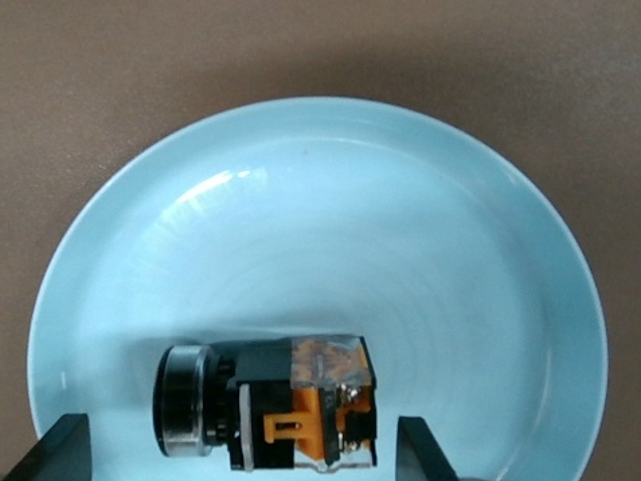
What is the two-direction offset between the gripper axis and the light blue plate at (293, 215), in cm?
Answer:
Right by 1.6 cm; up by 7.2 cm
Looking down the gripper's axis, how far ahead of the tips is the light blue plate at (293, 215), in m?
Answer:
0.011 m
